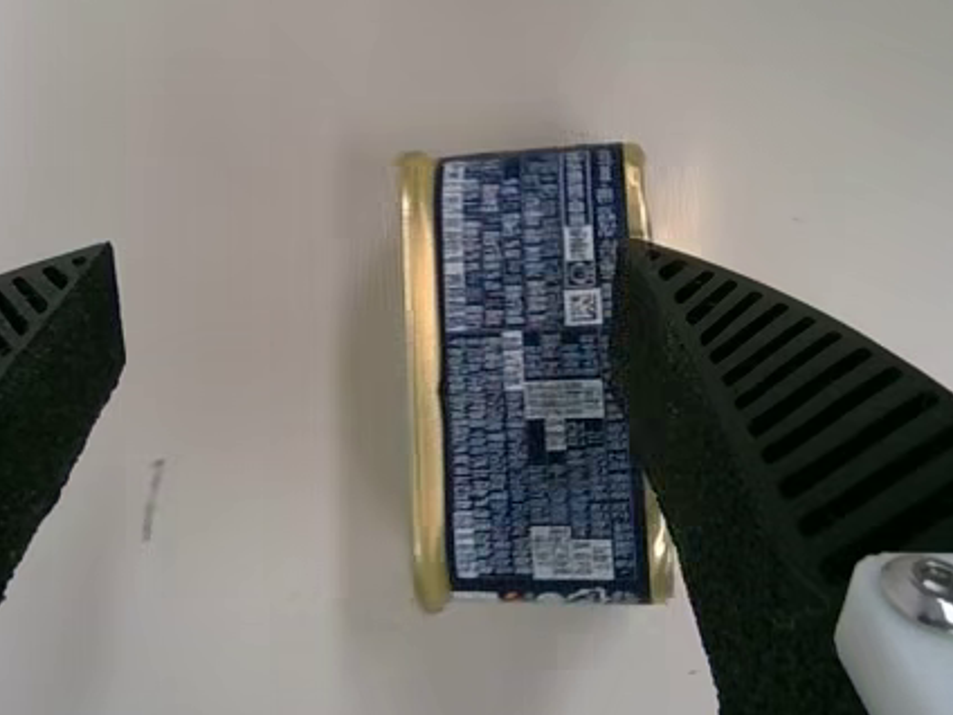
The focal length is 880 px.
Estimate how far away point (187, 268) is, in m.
0.267
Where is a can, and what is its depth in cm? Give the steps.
Location: (536, 509)
Opposite edges: (526, 152), (544, 599)
Apparent size = √((544 - 526)² + (599 - 152)²) = 447 px
Actual size ≈ 10.1 cm
Distance from the camera = focal length · actual size / apparent size = 880 · 10.1 / 447 = 19.9 cm
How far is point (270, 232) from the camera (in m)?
0.261
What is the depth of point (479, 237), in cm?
20.8
